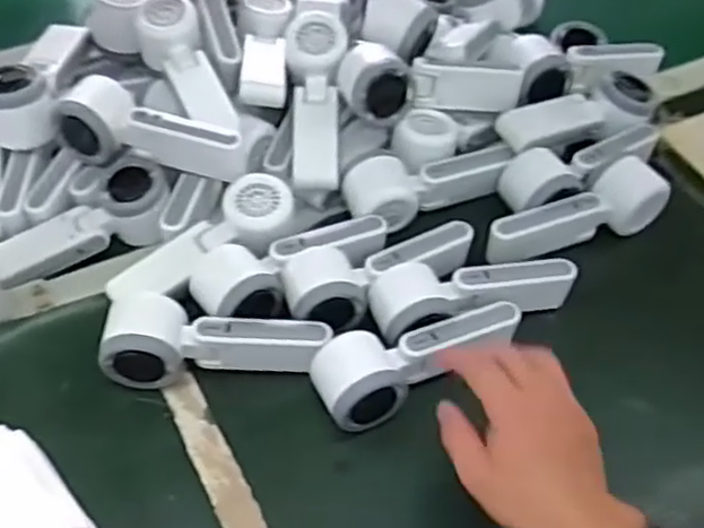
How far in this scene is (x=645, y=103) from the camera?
0.74m

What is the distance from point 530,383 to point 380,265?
19.7 centimetres

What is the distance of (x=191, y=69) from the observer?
717mm

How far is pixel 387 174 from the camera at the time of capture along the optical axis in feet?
2.21

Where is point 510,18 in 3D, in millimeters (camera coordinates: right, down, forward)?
(159, -239, 810)

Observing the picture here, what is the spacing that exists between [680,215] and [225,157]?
399mm

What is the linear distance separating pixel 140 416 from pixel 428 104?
38.0 cm

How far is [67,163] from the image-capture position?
692 mm

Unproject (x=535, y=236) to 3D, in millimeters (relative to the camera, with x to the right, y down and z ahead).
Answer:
(154, -19, 651)

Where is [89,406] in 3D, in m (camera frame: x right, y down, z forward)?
(-0.198, 0.109, 0.561)

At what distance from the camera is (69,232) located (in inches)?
25.58

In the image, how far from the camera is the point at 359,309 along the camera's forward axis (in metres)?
0.60

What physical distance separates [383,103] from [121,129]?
0.23 meters

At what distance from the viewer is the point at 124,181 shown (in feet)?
2.14

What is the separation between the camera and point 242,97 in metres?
0.71

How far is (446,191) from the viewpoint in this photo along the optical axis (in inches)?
27.12

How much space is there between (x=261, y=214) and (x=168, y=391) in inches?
6.46

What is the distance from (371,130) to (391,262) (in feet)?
0.55

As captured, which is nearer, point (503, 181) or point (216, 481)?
point (216, 481)
